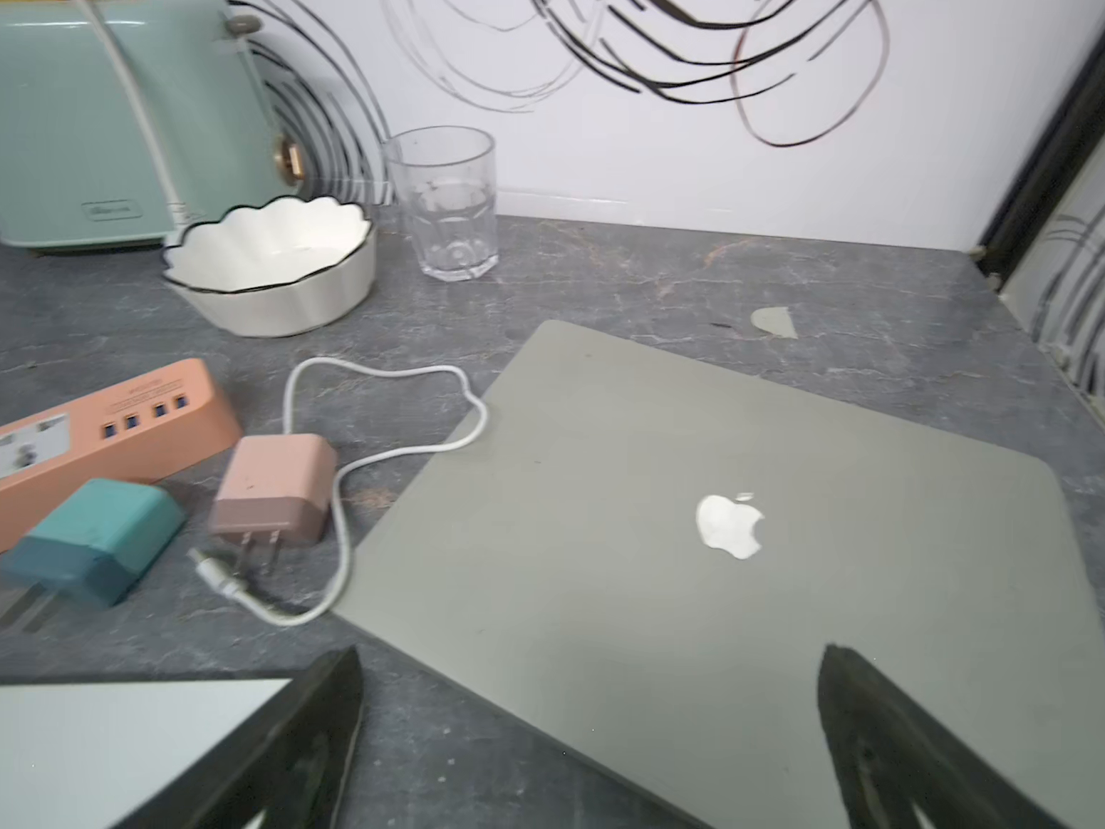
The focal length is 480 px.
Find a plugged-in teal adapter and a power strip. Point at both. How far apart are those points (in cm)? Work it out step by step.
Plugged-in teal adapter: at (85, 554), depth: about 20.1 cm
Power strip: at (157, 423), depth: about 24.9 cm
Gap across the image: about 5.1 cm
Depth gap = 24.9 - 20.1 = 4.8 cm
Straight-line distance = sqrt(gap across the image^2 + depth gap^2) = sqrt(5.1^2 + 4.8^2) = 7.0 cm
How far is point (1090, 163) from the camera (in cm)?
39.2
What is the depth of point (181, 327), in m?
0.35
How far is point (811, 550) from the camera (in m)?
0.22
